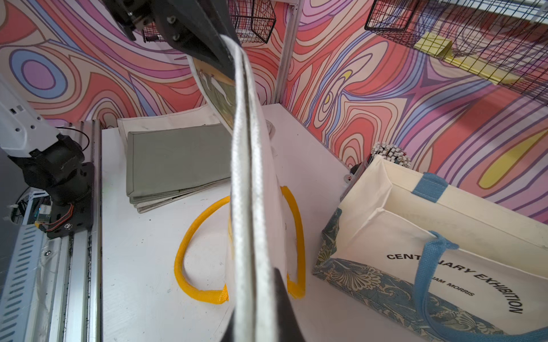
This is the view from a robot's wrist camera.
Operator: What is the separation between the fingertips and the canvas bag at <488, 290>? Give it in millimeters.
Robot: Around 380 millimeters
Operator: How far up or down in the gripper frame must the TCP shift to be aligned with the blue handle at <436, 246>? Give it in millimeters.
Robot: Down by 89 millimeters
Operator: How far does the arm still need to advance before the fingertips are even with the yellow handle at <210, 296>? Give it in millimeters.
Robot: Around 155 millimeters
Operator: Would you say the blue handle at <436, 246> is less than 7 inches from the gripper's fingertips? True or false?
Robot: False
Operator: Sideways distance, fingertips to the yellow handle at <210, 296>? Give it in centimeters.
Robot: Left by 10.2 centimeters
